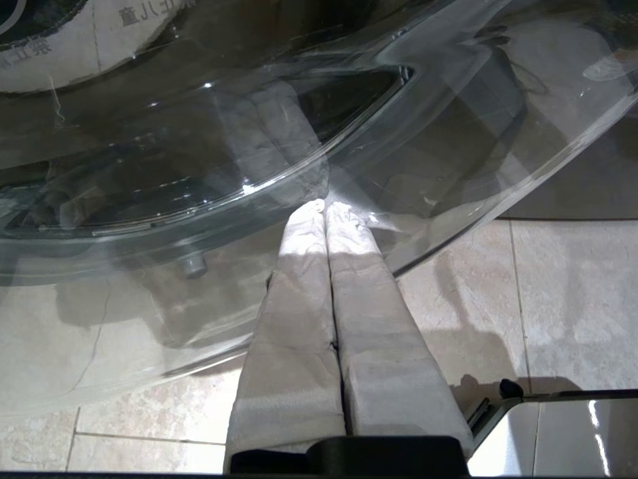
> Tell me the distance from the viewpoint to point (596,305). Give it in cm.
75.6
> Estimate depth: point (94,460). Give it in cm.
58.8
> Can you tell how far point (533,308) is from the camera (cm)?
74.4
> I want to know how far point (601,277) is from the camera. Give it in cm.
77.7
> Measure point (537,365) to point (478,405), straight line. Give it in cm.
12.1
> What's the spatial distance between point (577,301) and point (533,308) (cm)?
7.9
